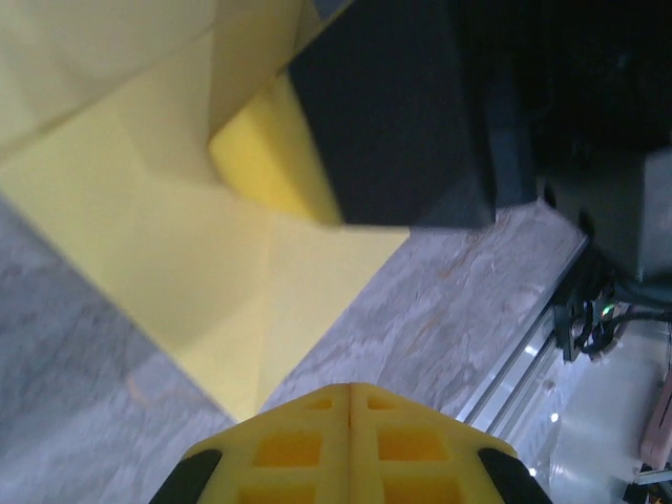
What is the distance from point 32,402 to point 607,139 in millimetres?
129

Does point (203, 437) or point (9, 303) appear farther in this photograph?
point (203, 437)

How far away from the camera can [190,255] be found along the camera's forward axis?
111 millimetres

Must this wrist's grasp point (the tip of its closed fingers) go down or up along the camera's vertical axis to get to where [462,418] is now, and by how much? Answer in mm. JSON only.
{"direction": "down", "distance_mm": 59}

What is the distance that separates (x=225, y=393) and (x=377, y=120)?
0.092 metres

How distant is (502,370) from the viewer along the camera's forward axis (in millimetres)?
260

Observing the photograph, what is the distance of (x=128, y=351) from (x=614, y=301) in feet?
1.257

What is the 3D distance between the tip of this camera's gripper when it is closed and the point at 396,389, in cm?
9.8

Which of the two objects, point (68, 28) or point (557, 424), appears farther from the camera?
point (557, 424)

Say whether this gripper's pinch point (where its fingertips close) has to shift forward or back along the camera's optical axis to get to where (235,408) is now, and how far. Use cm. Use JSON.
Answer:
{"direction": "forward", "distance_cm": 3.5}

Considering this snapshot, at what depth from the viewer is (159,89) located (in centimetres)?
9.9

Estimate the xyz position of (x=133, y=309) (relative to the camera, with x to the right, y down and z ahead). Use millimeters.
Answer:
(-52, 14, 103)

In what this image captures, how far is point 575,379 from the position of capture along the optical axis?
0.364 m

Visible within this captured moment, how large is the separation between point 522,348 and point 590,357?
5.92 inches

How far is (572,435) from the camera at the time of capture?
1.283 ft

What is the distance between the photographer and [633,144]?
0.218 feet

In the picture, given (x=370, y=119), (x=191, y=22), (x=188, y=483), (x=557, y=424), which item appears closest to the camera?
(x=188, y=483)

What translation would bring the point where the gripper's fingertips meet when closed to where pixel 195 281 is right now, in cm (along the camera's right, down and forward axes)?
(-4.1, -2.7, 2.0)

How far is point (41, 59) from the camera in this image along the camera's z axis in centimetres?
8.3

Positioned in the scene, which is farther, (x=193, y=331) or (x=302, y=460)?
(x=193, y=331)

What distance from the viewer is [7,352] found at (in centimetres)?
8.7

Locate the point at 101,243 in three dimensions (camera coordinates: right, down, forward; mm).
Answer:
(-56, -2, 96)

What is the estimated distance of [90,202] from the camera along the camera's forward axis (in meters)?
0.093

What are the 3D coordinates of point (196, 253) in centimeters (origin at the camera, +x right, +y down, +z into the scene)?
(-3.9, 0.0, 11.2)

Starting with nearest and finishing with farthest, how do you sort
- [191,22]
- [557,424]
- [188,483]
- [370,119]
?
[188,483], [370,119], [191,22], [557,424]

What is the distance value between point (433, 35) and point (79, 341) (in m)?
0.101

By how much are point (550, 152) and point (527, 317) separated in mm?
212
